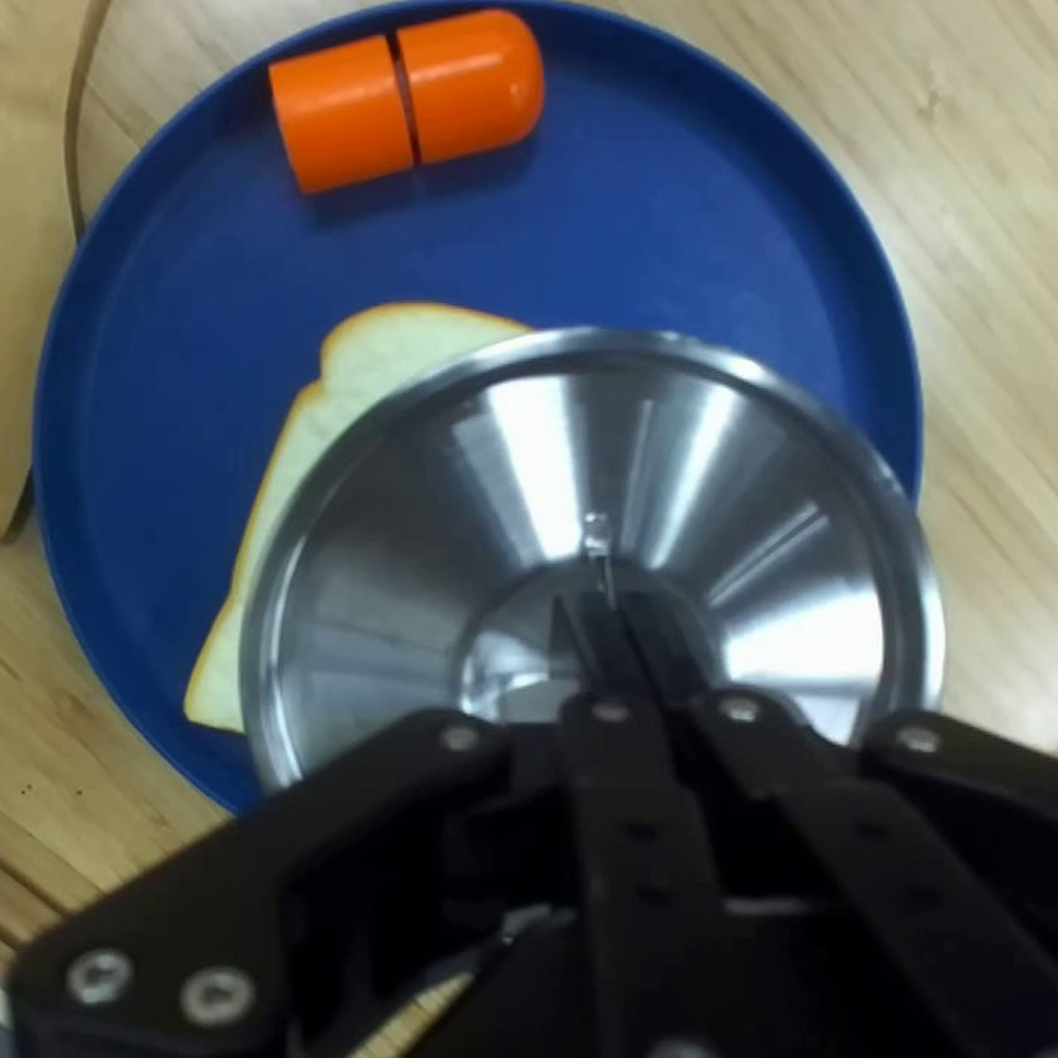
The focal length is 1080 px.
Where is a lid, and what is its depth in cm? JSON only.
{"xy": [566, 470], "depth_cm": 17.5}
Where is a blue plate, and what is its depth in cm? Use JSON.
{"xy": [661, 221], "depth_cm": 30.8}
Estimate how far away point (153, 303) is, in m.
0.306
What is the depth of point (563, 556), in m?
0.176
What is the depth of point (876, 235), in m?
0.298
